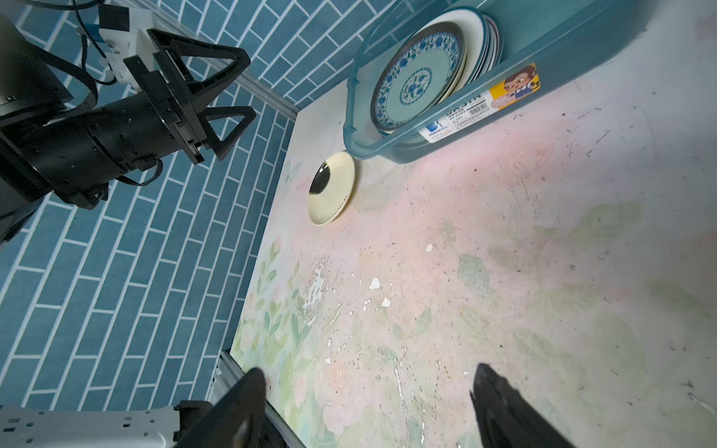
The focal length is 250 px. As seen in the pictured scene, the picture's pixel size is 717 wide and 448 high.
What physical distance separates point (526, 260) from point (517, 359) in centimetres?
8.8

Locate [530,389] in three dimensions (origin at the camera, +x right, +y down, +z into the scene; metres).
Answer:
(0.147, 0.129, 0.219)

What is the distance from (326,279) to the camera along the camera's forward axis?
1.545 feet

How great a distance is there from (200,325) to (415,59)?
0.78 meters

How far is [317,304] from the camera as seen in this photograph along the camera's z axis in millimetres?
470

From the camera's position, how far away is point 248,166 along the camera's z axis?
0.77 m

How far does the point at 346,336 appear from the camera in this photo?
1.291ft

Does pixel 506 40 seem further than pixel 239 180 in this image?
No

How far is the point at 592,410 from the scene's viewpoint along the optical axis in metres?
0.19

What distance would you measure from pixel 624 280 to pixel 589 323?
0.04 m

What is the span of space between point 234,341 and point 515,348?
0.69 m

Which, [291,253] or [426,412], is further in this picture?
[291,253]

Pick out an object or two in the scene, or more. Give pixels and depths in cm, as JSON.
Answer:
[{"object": "translucent teal plastic bin", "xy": [562, 54], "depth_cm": 22.8}, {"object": "teal patterned plate", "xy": [417, 83], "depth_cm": 36.6}, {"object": "pale yellow plate", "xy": [331, 187], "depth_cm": 53.6}]

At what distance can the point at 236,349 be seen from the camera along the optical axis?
0.66 m

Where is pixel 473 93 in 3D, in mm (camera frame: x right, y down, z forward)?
(113, -130, 253)

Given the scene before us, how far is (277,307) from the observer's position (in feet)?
1.87

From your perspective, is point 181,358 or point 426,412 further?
point 181,358

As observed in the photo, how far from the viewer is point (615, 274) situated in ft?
0.66
